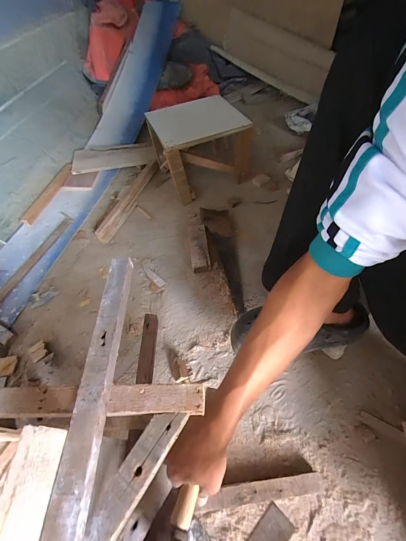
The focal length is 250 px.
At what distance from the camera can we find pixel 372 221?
0.232m

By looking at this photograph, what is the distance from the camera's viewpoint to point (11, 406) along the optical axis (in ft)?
0.985

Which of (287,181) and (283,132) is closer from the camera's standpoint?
(287,181)

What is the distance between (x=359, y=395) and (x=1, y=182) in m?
1.231

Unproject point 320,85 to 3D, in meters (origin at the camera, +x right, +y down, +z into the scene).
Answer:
(0.634, -1.000, 1.350)

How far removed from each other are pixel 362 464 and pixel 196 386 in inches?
15.70

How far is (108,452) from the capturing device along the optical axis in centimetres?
39.0

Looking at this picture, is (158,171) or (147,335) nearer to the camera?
(147,335)

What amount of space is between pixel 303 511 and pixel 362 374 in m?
0.284

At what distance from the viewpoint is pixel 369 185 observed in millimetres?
223

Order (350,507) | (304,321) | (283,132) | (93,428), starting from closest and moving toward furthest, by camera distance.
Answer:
1. (93,428)
2. (304,321)
3. (350,507)
4. (283,132)

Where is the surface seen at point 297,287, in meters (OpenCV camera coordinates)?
(0.119, 0.022, 0.315)

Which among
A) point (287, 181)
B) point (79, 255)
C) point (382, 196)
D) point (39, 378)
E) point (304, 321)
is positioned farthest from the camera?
point (287, 181)

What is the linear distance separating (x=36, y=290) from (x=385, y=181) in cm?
83.6

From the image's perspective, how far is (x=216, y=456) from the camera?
30.9 centimetres

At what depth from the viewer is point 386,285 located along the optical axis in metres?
0.368

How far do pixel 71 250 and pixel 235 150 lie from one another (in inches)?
32.66

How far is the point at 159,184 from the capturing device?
3.299 ft

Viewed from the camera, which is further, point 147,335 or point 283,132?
point 283,132

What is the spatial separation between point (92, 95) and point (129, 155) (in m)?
0.421

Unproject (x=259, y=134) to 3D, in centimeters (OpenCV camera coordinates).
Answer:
(26.9, -64.2, 118.0)

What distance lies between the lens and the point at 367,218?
0.232 meters

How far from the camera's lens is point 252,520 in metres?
0.424
